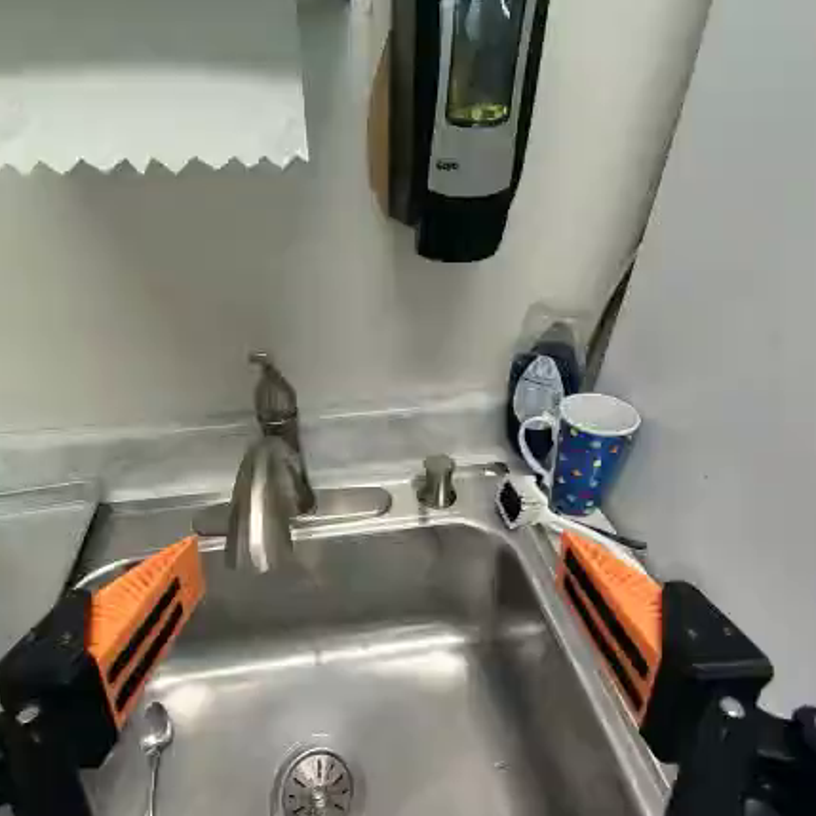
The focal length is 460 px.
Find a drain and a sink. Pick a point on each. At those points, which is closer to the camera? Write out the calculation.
Drain: pixel (316, 796), depth ≈ 54.5 cm
Sink: pixel (406, 660), depth ≈ 65.4 cm
Comparison: 54.5 < 65.4
Answer: drain
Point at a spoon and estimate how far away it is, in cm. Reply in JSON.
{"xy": [153, 786], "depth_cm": 54.4}
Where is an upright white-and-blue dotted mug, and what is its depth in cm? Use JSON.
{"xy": [590, 451], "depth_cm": 52.7}
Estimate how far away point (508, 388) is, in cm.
62.6
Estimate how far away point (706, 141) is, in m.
0.411
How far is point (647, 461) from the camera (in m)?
0.528
